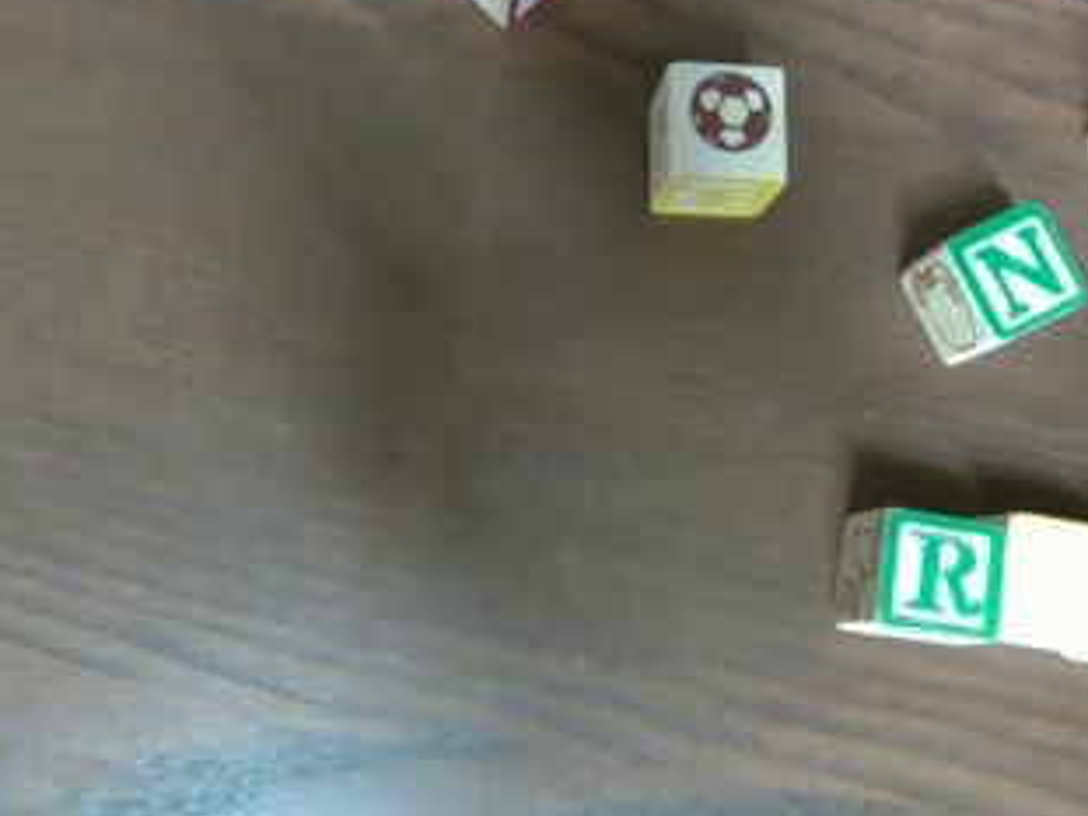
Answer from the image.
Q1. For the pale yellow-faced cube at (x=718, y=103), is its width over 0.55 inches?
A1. Yes.

